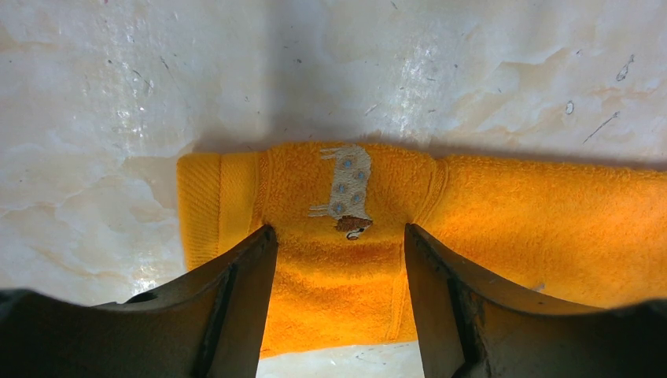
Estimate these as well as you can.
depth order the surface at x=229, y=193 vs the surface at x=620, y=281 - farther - the surface at x=620, y=281
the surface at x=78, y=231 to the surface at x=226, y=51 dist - 9.7 centimeters
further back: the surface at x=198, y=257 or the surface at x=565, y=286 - the surface at x=565, y=286
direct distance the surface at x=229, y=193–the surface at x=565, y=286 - 18.6 centimeters
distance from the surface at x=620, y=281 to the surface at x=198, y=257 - 23.3 centimeters
